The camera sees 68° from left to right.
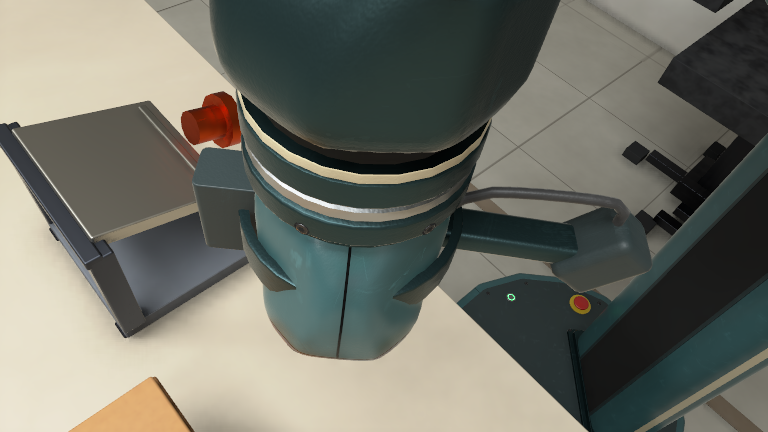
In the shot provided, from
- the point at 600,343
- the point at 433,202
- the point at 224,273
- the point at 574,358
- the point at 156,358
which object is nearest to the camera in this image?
the point at 433,202

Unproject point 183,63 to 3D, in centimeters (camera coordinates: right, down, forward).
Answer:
(-26.5, -20.2, 75.7)

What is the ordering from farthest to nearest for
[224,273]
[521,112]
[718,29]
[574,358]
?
[521,112] > [718,29] > [574,358] > [224,273]

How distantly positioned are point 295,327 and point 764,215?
73.8 cm

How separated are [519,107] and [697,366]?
134.9cm

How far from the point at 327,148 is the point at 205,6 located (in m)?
2.28

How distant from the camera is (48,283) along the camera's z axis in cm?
55.0

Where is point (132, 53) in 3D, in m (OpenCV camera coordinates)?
(-0.332, -0.215, 0.757)

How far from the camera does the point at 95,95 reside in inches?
27.71

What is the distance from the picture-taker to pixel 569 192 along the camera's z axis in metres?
0.16

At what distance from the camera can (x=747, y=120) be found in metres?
1.35

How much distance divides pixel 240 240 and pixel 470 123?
0.10 m

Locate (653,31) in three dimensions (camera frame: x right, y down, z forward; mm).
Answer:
(1104, -756, 2348)

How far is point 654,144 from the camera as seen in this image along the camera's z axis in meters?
1.99

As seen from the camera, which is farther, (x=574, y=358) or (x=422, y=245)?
(x=574, y=358)

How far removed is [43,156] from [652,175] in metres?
1.85

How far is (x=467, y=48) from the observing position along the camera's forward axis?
0.09 m

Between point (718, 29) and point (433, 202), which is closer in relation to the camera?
point (433, 202)

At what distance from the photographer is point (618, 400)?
100.8 cm

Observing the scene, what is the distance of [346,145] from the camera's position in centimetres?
10.4

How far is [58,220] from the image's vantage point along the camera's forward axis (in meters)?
0.43

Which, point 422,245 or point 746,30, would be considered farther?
point 746,30

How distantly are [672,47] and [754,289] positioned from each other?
1.93 m
